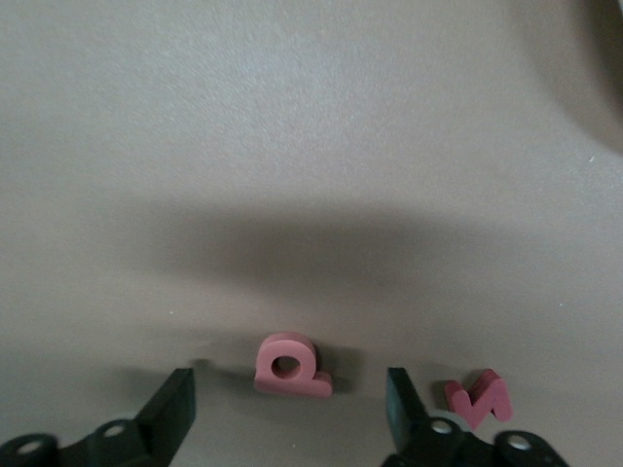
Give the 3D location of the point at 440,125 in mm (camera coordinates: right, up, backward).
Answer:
(48, 43, -143)

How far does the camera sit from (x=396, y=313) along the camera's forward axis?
15.7cm

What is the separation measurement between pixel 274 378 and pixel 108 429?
64 mm

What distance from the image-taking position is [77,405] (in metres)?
0.159

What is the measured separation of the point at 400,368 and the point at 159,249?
106 millimetres

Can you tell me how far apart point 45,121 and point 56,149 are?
11mm

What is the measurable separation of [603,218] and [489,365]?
0.077 m

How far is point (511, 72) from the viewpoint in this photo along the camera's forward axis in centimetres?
14.1

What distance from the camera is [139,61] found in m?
0.135

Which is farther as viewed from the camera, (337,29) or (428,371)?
(428,371)

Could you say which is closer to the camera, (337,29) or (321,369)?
(337,29)

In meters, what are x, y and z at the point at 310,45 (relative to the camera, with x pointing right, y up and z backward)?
(-0.002, 0.070, -0.136)

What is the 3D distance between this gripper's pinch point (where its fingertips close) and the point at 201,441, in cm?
4.8

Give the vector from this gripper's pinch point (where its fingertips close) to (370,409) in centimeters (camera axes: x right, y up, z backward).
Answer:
(3.5, -1.3, -0.1)

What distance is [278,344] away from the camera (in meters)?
0.152

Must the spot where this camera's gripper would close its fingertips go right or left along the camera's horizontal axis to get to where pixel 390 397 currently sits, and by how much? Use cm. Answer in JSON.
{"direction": "right", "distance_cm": 3.9}

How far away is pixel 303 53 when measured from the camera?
13.7 centimetres

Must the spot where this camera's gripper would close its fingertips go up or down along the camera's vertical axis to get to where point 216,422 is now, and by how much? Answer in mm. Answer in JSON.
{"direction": "down", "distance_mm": 18}

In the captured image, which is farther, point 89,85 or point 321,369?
point 321,369

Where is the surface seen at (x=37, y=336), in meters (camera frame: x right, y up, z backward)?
(-0.113, -0.040, -0.152)

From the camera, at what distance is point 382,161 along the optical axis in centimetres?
14.5

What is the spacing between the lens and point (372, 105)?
14.1 centimetres

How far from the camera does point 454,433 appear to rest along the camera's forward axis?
0.343 feet

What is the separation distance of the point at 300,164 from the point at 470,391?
12.3 cm

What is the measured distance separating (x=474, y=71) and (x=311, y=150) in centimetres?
6.8
